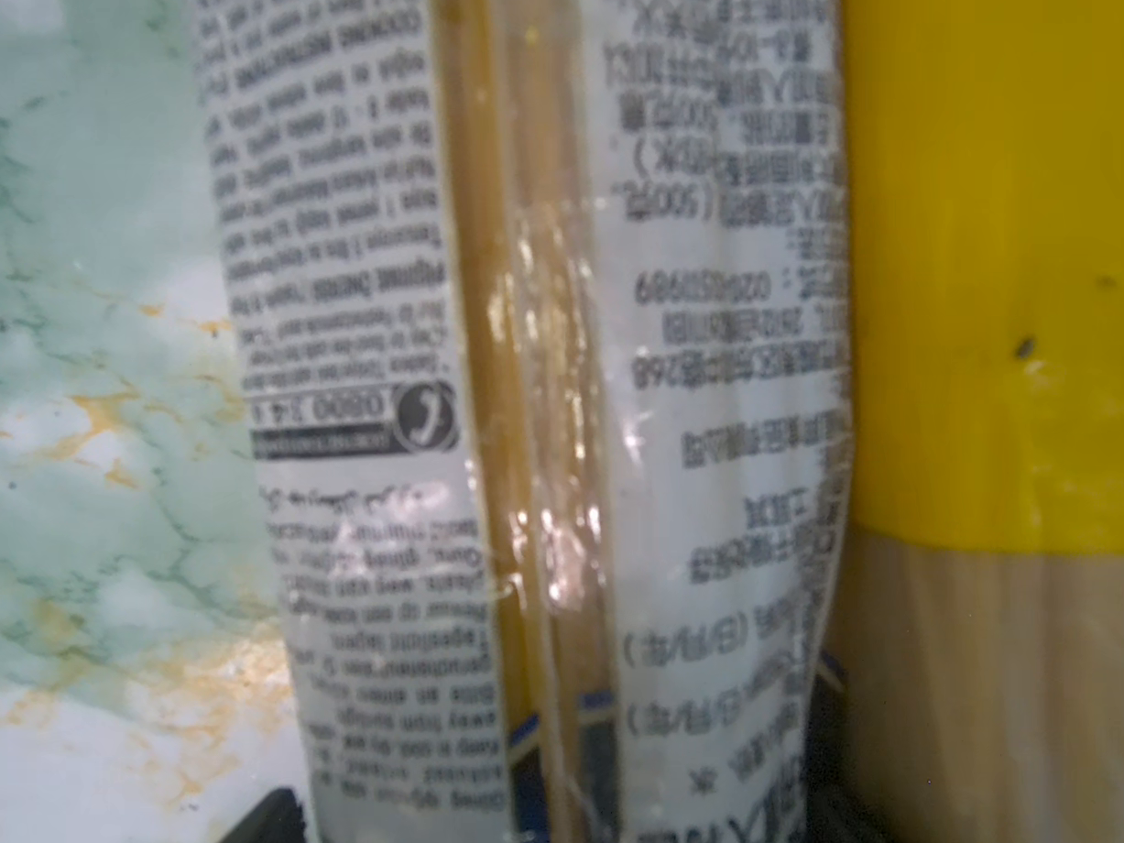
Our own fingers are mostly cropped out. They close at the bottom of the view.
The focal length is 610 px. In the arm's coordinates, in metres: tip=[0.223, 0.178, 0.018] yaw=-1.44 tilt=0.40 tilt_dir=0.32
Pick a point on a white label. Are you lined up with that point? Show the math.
White label: at (703, 16)
Going straight down, the gripper lands at: (546, 792)
Offset right in the picture ≈ 0.017 m
Offset up in the picture ≈ 0.095 m
Picture right, in the arm's axes = (cos(yaw), sin(yaw)) = (cos(-1.44), sin(-1.44)) = (0.130, -0.991)
Picture up, in the arm's axes = (-sin(yaw), cos(yaw)) = (0.991, 0.130)
Move = offset right · picture right + offset up · picture up = 0.017 · (0.130, -0.991) + 0.095 · (0.991, 0.130) = (0.096, -0.004) m
New position = tip + move = (0.223, 0.178) + (0.096, -0.004) = (0.319, 0.174) m
Distance to move = √(0.096² + (-0.004)²) = 0.096 m
Lined up (within 0.02 m)? 0.096 ≥ 0.02, so no
